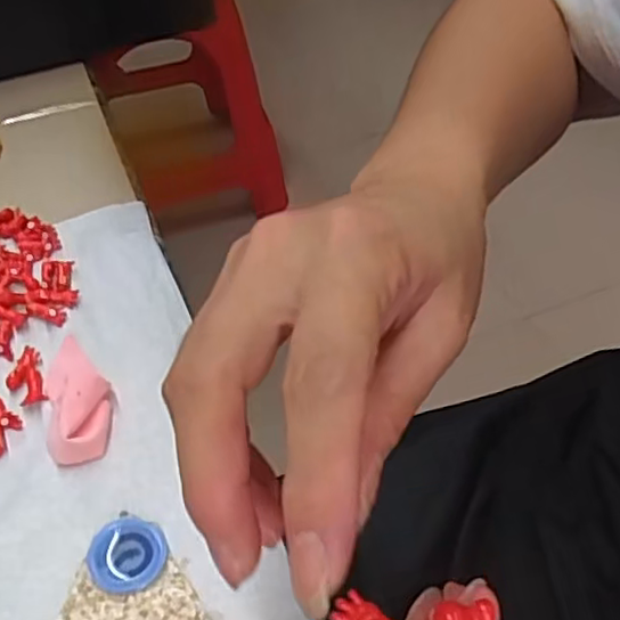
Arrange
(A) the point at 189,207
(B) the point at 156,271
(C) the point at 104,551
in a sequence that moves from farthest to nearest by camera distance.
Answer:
(A) the point at 189,207
(B) the point at 156,271
(C) the point at 104,551

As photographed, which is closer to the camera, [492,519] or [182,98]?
[492,519]

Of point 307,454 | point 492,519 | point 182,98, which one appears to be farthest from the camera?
point 182,98

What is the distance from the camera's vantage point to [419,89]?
29.1 centimetres

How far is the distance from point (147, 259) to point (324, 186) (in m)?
1.349

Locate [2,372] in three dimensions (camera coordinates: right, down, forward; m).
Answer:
(-0.151, 0.031, 0.358)

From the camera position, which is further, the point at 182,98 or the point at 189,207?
the point at 182,98

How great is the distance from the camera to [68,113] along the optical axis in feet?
1.646

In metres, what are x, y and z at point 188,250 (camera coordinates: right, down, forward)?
(-0.255, -0.126, 1.540)

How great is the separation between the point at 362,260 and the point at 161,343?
8.65 inches

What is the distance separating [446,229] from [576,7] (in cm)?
17.7

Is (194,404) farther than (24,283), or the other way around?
(24,283)

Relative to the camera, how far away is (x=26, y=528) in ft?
0.980

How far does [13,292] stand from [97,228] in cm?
5.9

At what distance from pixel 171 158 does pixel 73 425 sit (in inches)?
54.04

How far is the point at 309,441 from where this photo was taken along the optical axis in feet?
0.468

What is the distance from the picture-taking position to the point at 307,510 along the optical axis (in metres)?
0.140

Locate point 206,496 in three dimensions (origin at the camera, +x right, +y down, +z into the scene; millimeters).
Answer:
(-22, 40, 155)

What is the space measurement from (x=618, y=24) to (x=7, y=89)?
41.5 cm

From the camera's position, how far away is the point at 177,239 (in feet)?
4.959

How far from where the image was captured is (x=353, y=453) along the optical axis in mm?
141

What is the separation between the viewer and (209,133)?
1674 millimetres

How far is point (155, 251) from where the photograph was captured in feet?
1.323
